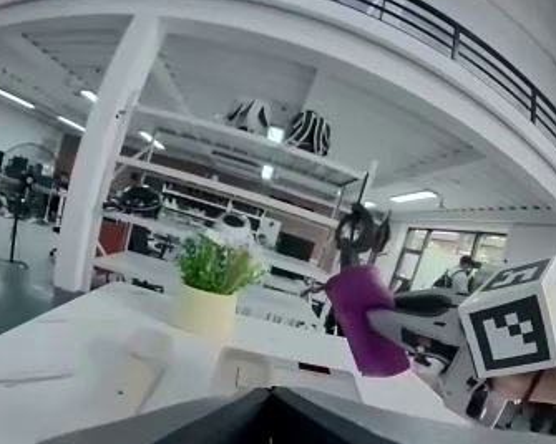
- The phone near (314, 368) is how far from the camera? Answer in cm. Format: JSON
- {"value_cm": 25.0}
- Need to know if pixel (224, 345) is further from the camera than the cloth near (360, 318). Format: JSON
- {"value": true}
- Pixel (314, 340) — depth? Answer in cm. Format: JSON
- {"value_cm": 51.2}
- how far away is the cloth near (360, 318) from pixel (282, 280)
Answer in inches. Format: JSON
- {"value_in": 98.1}
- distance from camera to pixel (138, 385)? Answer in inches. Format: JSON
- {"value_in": 7.9}
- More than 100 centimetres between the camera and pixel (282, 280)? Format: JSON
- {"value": true}
